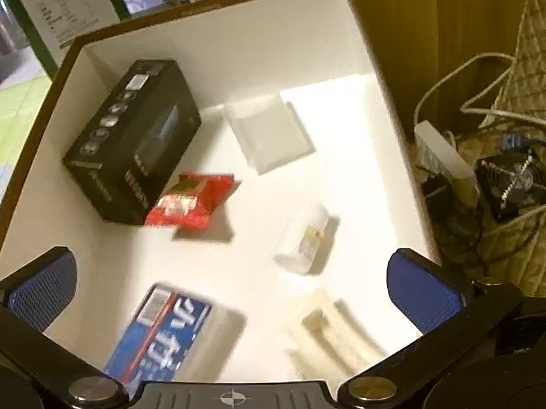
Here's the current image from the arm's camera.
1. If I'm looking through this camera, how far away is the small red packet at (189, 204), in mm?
351 millimetres.
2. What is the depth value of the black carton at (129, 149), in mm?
361 millimetres.
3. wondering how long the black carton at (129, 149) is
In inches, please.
5.3 inches.
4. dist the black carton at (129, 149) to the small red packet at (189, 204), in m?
0.063 metres.
